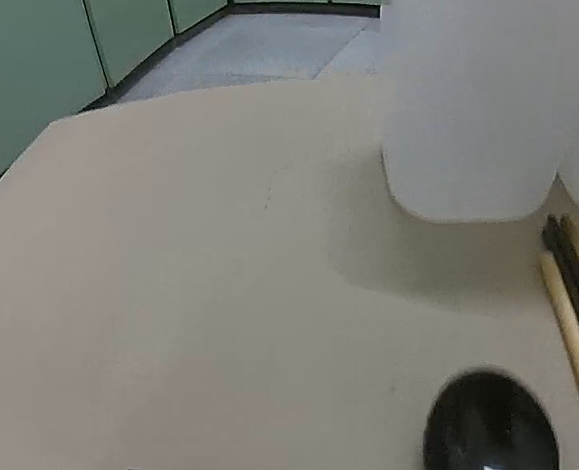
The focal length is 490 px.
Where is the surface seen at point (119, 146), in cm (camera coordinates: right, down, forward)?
(-9.0, -5.0, 24.8)

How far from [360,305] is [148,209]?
0.102 m

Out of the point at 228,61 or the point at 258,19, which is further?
the point at 258,19

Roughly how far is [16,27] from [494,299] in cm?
141.2

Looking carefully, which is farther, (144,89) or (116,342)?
(144,89)

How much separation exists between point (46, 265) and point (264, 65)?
4.976 feet

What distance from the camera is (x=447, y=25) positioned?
12.4 cm

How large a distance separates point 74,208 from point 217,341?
0.369ft

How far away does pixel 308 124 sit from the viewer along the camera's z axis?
9.29 inches

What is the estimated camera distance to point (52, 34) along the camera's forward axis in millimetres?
1233

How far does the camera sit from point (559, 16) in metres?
0.107

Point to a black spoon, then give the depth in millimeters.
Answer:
[495,456], 100 millimeters

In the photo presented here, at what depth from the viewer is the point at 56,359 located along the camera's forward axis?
0.150m

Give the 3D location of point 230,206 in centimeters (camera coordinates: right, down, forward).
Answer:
(-2.3, -1.1, 19.4)

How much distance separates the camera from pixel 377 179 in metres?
0.196

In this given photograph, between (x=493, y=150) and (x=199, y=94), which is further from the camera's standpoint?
(x=199, y=94)

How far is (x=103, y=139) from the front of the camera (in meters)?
0.258

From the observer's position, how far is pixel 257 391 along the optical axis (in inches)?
5.18

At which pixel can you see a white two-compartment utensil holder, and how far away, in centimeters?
[566, 64], 11.8 centimeters
